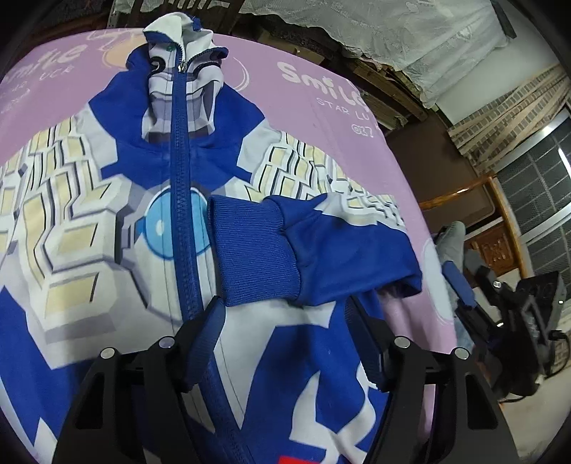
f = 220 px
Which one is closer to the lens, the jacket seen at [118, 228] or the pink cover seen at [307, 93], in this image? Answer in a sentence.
The jacket sits closer.
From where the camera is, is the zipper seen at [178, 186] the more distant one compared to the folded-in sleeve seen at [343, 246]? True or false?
False.
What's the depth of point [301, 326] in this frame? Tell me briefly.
14.1 centimetres from the camera.
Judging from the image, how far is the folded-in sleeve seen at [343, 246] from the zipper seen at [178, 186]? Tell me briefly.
Best guess: 13.7 centimetres.
